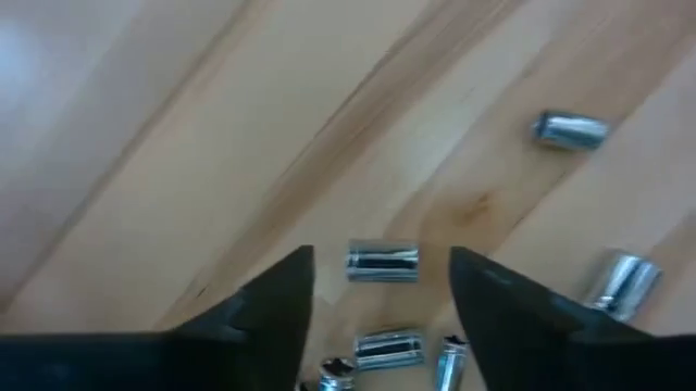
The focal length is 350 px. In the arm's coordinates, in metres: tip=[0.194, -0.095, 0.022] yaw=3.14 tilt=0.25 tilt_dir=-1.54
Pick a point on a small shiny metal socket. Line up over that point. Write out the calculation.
Small shiny metal socket: pixel (381, 260)
Where the gripper would land: (377, 237)
Offset right in the image ≈ 0.001 m
Offset up in the image ≈ -0.007 m
Image right, in the arm's axes = (cos(yaw), sin(yaw)) = (cos(3.14), sin(3.14)) = (-1.000, 0.002)
Image up, in the arm's axes = (-sin(yaw), cos(yaw)) = (-0.002, -1.000)
Move = offset right × image right + offset up × image up = 0.001 × (-1.000, 0.002) + (-0.007) × (-0.002, -1.000) = (-0.001, 0.007) m
New position = tip + move = (0.194, -0.095) + (-0.001, 0.007) = (0.193, -0.088) m
Length of the move = √((-0.001)² + 0.007²) = 0.007 m
Already lined up (within 0.02 m)? 0.007 < 0.02, so yes
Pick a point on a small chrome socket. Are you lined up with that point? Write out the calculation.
Small chrome socket: pixel (569, 130)
Where the gripper would land: (377, 237)
Offset right in the image ≈ 0.069 m
Offset up in the image ≈ 0.041 m
Image right, in the arm's axes = (cos(yaw), sin(yaw)) = (cos(3.14), sin(3.14)) = (-1.000, 0.002)
Image up, in the arm's axes = (-sin(yaw), cos(yaw)) = (-0.002, -1.000)
Move = offset right × image right + offset up × image up = 0.069 × (-1.000, 0.002) + 0.041 × (-0.002, -1.000) = (-0.069, -0.041) m
New position = tip + move = (0.194, -0.095) + (-0.069, -0.041) = (0.125, -0.136) m
Length of the move = √((-0.069)² + (-0.041)²) = 0.080 m
Lined up (within 0.02 m)? 0.080 ≥ 0.02, so no
